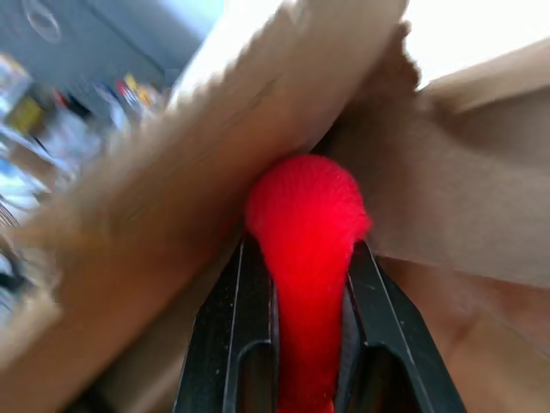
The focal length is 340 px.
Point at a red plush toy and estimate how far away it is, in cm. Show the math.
Position in the image: (308, 224)
Edge pixels: (297, 156), (335, 383)
Apparent span = sqrt((335 - 297)^2 + (383 - 156)^2) = 230 px
Actual span: about 4.9 cm
Depth = focal length * actual span / apparent span = 340 * 4.9 / 230 = 7.2 cm
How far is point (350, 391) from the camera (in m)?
0.063
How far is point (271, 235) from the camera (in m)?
0.071
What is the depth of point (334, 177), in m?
0.074
